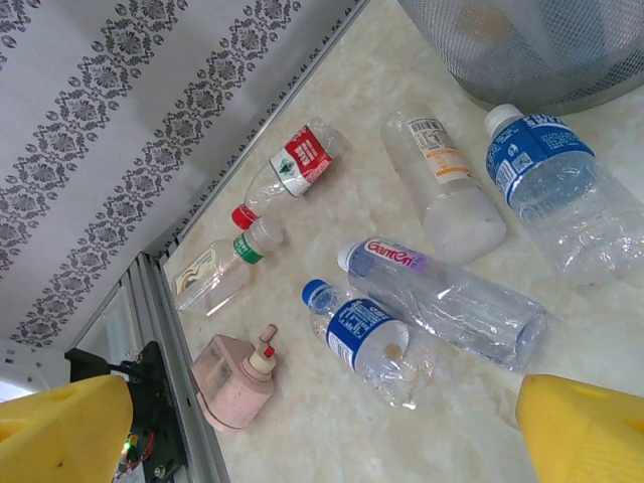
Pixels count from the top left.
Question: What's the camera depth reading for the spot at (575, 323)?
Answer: 27.7 cm

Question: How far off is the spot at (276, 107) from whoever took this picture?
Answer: 71.5 cm

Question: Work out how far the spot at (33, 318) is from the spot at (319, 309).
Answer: 65.4 cm

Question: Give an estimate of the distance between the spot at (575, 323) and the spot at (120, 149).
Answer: 65.2 cm

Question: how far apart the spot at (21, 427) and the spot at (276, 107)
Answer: 70.6 cm

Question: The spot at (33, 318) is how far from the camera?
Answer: 72.9 cm

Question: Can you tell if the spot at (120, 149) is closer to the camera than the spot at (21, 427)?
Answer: no

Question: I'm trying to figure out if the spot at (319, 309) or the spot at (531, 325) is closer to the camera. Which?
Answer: the spot at (531, 325)

